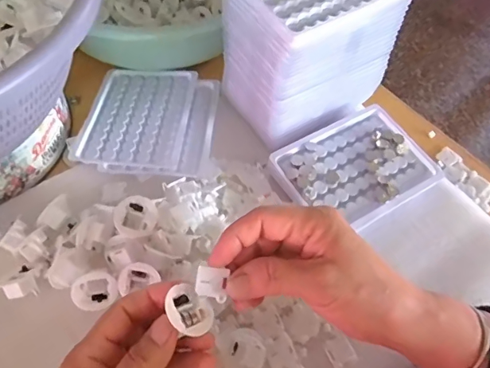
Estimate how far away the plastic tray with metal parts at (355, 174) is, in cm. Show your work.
Edges: (296, 202), (407, 135)
Actual span: about 11.7 cm
Span in pixels = sqrt((407 - 296)^2 + (202 - 135)^2) = 130 px
Focal length: about 450 px
Depth = focal length * actual span / span in pixels = 450 * 11.7 / 130 = 40.5 cm
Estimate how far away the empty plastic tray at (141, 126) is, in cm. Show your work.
Edges: (69, 148), (181, 148)
Actual span: about 10.9 cm
Span in pixels = 181 - 69 = 112 px
Depth = focal length * actual span / span in pixels = 450 * 10.9 / 112 = 43.8 cm
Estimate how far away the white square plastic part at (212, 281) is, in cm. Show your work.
Edges: (225, 267), (219, 303)
Actual span: about 2.2 cm
Span in pixels = sqrt((225 - 219)^2 + (303 - 267)^2) = 36 px
Depth = focal length * actual span / span in pixels = 450 * 2.2 / 36 = 27.5 cm
